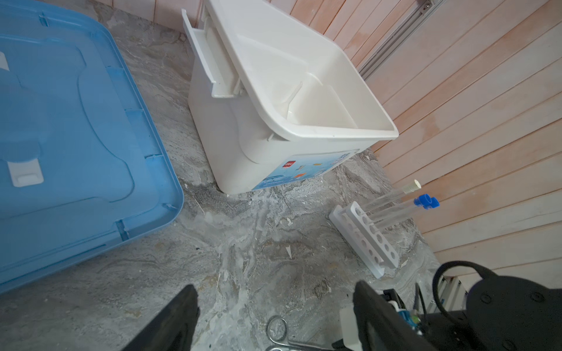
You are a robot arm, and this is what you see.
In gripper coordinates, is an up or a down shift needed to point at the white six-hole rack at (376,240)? down
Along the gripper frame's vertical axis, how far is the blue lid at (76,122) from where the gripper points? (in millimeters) 42 mm up
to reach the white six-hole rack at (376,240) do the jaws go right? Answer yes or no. yes
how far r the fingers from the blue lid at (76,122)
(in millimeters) 297 mm
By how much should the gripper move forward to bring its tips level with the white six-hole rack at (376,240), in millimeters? 233 mm
